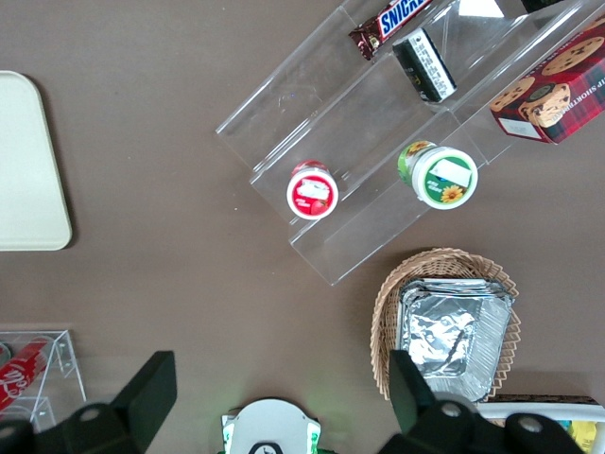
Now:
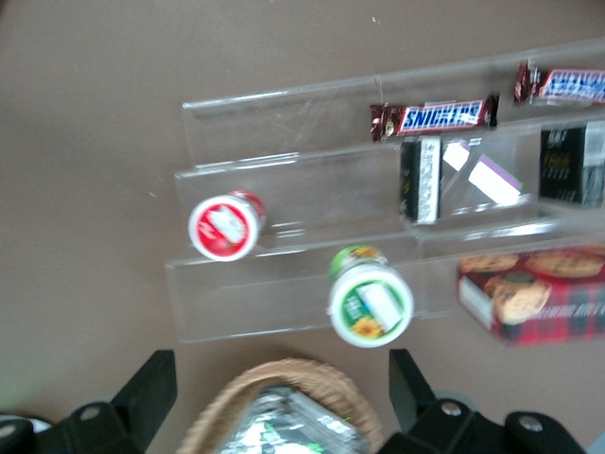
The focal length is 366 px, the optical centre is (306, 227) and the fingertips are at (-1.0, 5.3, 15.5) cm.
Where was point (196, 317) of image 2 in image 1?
[328, 264]
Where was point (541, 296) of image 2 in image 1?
[564, 91]
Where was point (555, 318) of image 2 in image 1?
[584, 98]
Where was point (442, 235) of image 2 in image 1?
[467, 94]
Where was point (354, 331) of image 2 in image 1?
[445, 200]
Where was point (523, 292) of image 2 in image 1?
[549, 97]
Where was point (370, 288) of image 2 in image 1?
[437, 167]
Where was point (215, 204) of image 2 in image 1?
[297, 182]
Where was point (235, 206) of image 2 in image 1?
[310, 174]
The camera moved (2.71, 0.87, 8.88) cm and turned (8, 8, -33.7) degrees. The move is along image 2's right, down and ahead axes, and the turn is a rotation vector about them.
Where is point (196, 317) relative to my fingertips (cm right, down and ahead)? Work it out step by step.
In image 1: (328, 264)
Lens distortion: small
Corrected for the turn = (328, 264) rotated by (-8, -8, 33.7) degrees = (240, 306)
Disparity in x = 240 - 196 = 44 px
Pixels from centre = 240 - 306 = -66 px
Depth = (focal length * move right - pixels from centre * move ahead) / disparity = (366 * 2.71 - (-66) * 8.88) / 44 = (991.86 - (-586.08)) / 44 = 1577.94 / 44 = 35.9 cm
Right of the camera = (x - centre x) * depth / focal length = (196 - 306) * 35.9 / 366 = -10.8 cm
Down from the camera = (y - centre y) * depth / focal length = (317 - 227) * 35.9 / 366 = 8.8 cm
Offset = (right, down, depth) - fingertips = (-10.8, 8.8, 35.9) - (-1.0, 5.3, 15.5) = (-9.8, 3.5, 20.4) cm
Between the fingers? no
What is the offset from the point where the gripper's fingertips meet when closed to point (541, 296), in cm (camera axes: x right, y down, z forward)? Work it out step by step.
In image 1: (564, 91)
Lens distortion: small
Corrected for the turn = (564, 91) rotated by (-8, -8, 33.7) degrees = (508, 287)
Disparity in x = 508 - 541 = -33 px
Pixels from centre = 508 - 306 = 202 px
Depth = (focal length * move right - pixels from centre * move ahead) / disparity = (366 * 2.71 - 202 * 8.88) / (-33) = (991.86 - 1793.76) / (-33) = -801.9 / (-33) = 24.3 cm
Right of the camera ~ 15.8 cm
Down from the camera ~ 4.6 cm
Offset = (right, down, depth) - fingertips = (15.8, 4.6, 24.3) - (-1.0, 5.3, 15.5) = (16.8, -0.7, 8.8) cm
Between the fingers? no
